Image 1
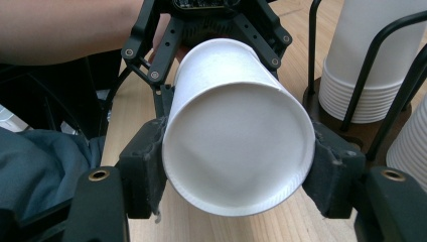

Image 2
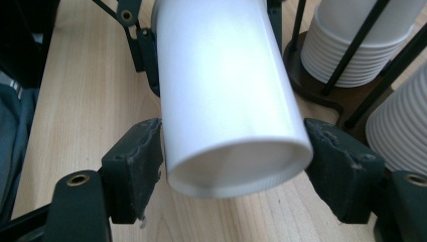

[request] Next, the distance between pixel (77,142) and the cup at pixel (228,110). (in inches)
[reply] 8 inches.
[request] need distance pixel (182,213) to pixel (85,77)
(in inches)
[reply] 8 inches.
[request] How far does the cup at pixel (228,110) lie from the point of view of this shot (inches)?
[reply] 3 inches.
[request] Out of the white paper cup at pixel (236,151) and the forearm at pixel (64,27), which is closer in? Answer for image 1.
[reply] The white paper cup.
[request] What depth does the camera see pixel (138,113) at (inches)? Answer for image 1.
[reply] 14 inches.
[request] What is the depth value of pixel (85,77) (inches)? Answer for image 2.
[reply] 10 inches.
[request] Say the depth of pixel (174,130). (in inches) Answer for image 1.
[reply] 3 inches.
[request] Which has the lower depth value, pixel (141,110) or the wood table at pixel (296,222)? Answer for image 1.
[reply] The wood table at pixel (296,222).
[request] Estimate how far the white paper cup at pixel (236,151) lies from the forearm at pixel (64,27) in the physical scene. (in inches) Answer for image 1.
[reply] 12 inches.
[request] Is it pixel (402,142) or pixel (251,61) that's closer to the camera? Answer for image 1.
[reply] Pixel (251,61).
